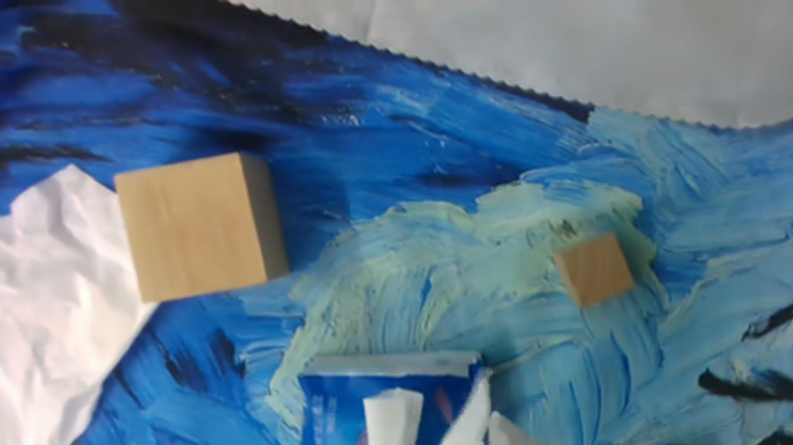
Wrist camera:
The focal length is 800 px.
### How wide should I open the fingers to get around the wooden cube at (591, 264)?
32 mm.

